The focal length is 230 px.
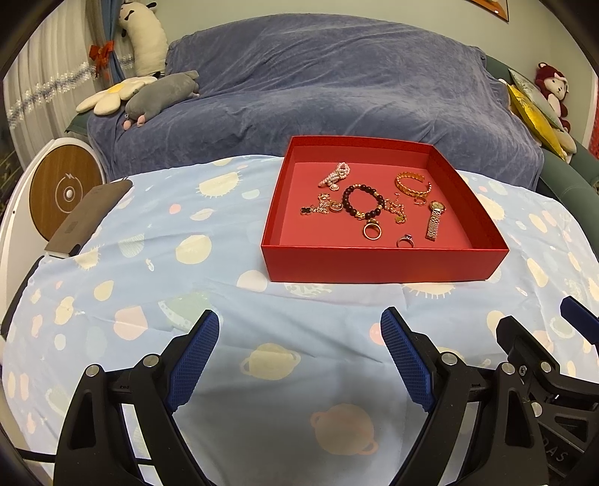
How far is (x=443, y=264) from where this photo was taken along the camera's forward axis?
18.0 cm

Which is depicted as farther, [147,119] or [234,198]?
[147,119]

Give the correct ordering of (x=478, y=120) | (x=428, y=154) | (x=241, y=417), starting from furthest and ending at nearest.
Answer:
(x=478, y=120) > (x=428, y=154) > (x=241, y=417)

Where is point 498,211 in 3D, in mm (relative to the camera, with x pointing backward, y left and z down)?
(-281, -333, -68)

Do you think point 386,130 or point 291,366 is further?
point 386,130

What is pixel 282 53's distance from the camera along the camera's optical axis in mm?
837

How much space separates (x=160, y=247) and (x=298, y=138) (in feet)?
0.854

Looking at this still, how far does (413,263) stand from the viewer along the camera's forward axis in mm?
181

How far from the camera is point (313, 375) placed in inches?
6.16

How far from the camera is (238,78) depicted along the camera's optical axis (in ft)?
3.049

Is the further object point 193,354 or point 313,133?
point 313,133

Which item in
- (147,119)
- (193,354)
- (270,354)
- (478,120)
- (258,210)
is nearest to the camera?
(193,354)

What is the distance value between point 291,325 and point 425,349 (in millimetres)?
121

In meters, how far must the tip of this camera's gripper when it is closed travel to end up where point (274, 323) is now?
0.059

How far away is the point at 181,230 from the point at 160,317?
0.410 feet

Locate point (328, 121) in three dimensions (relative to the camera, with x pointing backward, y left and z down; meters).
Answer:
(-0.696, -0.095, -0.440)

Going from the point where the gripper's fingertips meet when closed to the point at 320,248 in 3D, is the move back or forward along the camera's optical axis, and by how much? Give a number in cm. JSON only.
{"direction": "forward", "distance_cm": 4.6}

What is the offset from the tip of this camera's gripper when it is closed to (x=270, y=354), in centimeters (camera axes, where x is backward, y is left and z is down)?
(-3.8, 2.4, 4.6)

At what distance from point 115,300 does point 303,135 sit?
0.732 meters

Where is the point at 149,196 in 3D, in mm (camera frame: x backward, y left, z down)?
(-332, 261, -96)

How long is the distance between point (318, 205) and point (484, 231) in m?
0.210

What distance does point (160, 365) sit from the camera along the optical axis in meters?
0.062

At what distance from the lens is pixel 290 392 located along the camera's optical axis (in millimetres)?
148

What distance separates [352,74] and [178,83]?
0.868 m

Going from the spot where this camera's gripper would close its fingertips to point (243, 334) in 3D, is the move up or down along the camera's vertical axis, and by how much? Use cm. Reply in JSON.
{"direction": "down", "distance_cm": 3.3}

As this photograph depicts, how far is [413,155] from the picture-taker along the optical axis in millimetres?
335

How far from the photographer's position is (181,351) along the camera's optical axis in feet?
0.235
